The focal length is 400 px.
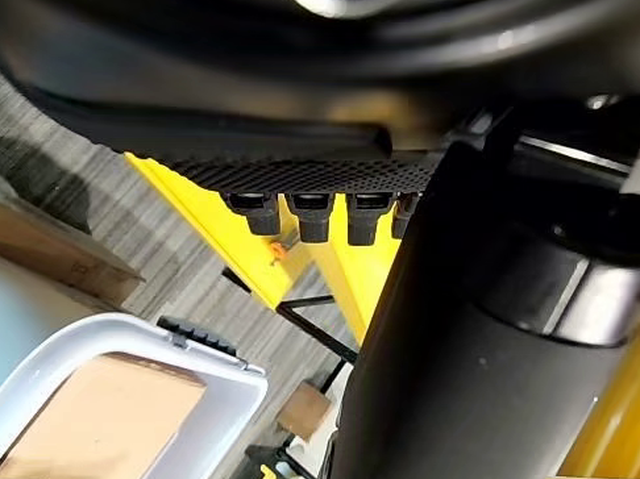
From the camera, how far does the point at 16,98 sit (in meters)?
0.66

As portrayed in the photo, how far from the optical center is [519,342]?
4.8cm

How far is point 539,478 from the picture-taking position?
0.06 meters

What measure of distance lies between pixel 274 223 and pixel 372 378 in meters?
0.10

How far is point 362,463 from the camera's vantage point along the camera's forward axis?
2.65 inches

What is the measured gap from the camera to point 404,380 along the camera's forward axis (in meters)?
0.06

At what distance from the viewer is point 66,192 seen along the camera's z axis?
78.2cm

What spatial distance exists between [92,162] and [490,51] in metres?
0.88

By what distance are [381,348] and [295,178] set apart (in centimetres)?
4.4

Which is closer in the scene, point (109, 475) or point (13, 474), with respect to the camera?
point (13, 474)

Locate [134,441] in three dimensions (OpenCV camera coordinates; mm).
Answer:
(-275, 304, 594)

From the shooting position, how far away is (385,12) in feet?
0.14

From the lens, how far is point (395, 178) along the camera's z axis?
0.09 meters

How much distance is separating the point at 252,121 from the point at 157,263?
1066mm

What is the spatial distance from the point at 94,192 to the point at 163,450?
505mm

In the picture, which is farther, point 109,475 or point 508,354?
point 109,475

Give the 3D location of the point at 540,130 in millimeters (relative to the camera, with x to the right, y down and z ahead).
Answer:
(27, -13, 48)

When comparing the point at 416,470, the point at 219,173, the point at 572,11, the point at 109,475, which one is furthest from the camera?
the point at 109,475

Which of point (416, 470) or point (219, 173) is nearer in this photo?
point (416, 470)

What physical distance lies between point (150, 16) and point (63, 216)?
0.89m

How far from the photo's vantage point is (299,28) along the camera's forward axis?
0.04 meters

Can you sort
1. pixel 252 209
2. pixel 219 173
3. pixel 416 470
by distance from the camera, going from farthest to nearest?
pixel 252 209 → pixel 219 173 → pixel 416 470

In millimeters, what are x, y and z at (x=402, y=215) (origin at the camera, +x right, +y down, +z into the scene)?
(32, -9, 152)
